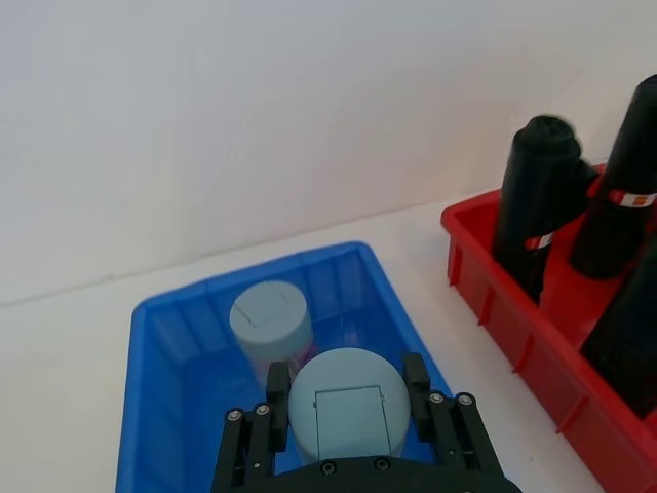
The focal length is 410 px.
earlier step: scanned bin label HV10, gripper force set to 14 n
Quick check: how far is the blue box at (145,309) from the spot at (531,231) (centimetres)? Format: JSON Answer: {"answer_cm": 26.4}
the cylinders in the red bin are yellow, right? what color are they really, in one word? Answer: black
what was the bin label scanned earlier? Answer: HV10
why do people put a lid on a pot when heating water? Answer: a lid traps heat and steam so the water boils faster.
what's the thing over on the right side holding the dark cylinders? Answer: a red plastic bin
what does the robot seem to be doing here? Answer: it seems to be picking up or placing a round-lidded container in a bin.
